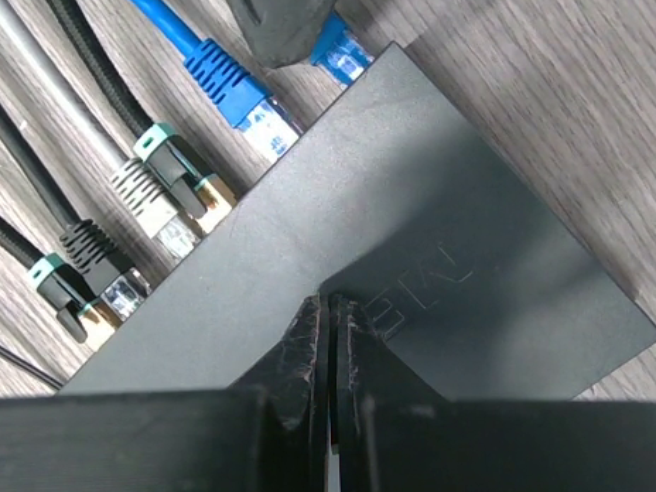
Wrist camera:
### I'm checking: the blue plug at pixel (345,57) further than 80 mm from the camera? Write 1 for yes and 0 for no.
1

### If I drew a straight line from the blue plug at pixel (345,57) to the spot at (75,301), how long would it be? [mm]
112 mm

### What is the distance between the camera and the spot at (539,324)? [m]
0.139 m

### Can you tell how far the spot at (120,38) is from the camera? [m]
0.171 m

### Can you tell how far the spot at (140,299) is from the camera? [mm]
176 mm

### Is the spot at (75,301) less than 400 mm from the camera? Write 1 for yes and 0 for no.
1

